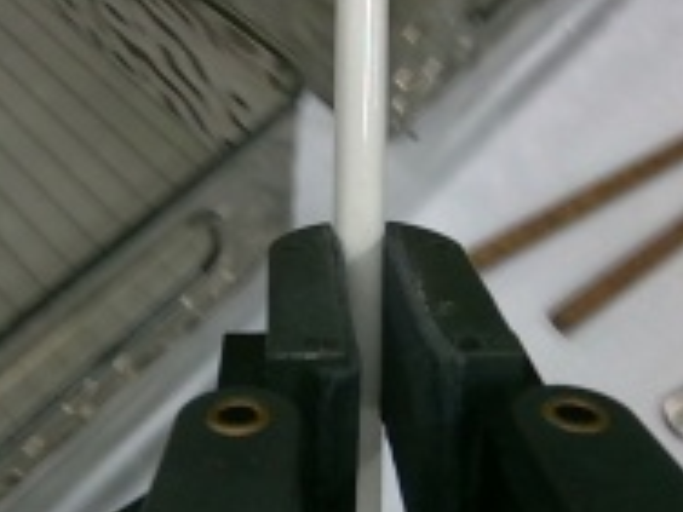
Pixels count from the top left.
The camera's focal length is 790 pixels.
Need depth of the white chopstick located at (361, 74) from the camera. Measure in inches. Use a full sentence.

The distance between the lens and the white chopstick located at (361, 74) is 3.9 inches.

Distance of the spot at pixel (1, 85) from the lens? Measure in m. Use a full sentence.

From the viewpoint of this photo, the spot at pixel (1, 85) is 0.263 metres away.

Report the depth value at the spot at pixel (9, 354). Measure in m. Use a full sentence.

From the lens, the spot at pixel (9, 354) is about 0.154 metres away.

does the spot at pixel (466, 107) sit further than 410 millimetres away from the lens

no

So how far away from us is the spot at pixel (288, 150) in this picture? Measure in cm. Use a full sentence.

Measured from the camera, the spot at pixel (288, 150) is 19.2 centimetres away.

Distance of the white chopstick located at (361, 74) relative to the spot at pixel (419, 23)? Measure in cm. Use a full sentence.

The vector from the spot at pixel (419, 23) to the white chopstick located at (361, 74) has a length of 12.0 centimetres.

